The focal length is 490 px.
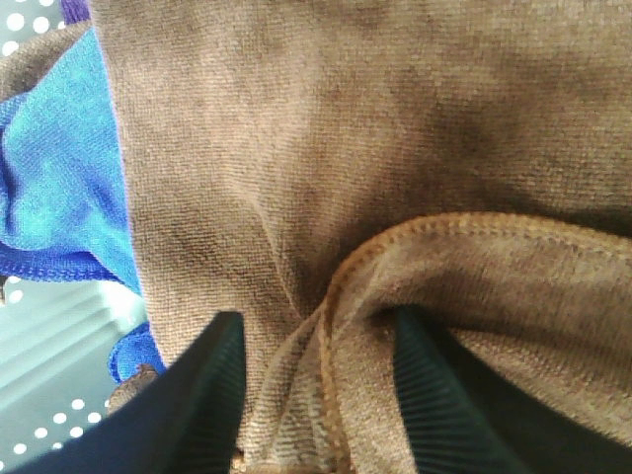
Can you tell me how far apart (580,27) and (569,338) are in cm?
7.6

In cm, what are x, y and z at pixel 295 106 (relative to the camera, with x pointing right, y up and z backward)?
(-0.5, 3.1, -14.0)

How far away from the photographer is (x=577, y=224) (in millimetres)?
123

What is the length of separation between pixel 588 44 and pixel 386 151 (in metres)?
0.05

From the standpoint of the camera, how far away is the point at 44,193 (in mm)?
179

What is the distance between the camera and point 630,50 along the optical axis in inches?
4.16

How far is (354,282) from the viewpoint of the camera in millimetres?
117

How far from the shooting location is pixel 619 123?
11.3 centimetres

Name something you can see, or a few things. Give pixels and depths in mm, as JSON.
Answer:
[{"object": "blue cloth", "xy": [55, 188], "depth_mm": 179}]

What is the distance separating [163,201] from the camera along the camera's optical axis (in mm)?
163

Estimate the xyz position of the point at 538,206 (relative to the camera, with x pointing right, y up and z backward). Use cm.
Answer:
(5.7, 0.2, -12.4)

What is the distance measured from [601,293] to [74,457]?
0.12 meters

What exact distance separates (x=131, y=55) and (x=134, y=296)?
148 mm

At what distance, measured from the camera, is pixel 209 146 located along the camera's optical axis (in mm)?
158

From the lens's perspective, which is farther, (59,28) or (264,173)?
(59,28)

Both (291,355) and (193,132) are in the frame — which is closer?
(291,355)

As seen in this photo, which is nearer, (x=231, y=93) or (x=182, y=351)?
(x=182, y=351)

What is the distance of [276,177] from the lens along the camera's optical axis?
0.477ft
